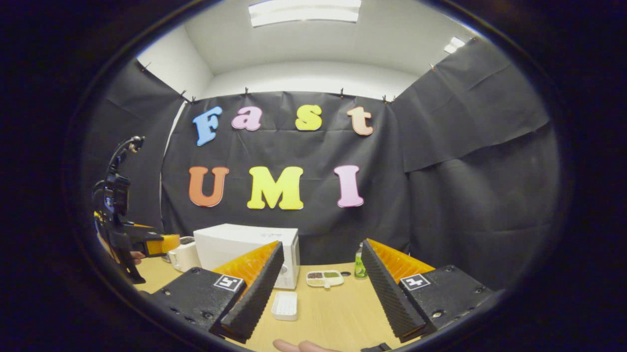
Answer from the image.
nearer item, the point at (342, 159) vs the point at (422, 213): the point at (422, 213)
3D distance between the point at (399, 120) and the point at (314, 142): 704 mm
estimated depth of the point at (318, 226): 896 mm
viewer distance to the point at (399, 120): 1054 mm
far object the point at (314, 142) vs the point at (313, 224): the point at (314, 142)
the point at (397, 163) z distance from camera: 992 mm
